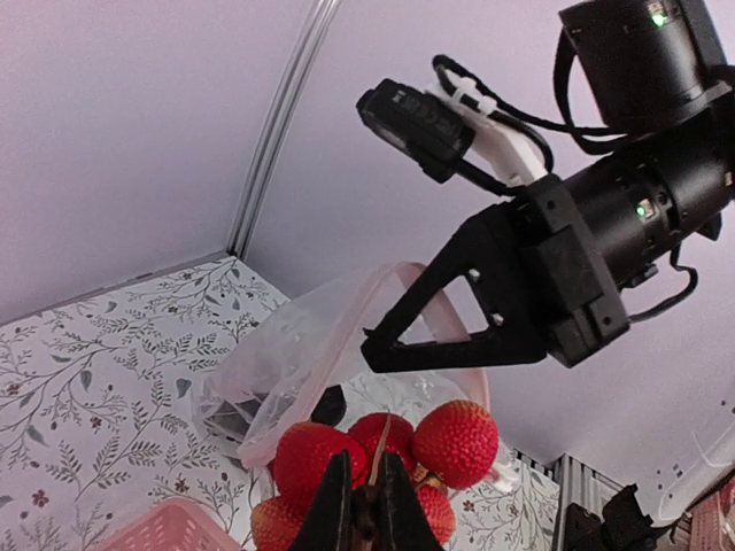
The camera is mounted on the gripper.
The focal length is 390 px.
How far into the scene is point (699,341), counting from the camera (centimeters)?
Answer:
44.2
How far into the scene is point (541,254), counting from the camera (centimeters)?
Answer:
12.1
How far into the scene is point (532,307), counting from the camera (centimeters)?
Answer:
14.5
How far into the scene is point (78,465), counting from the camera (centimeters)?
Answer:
27.3
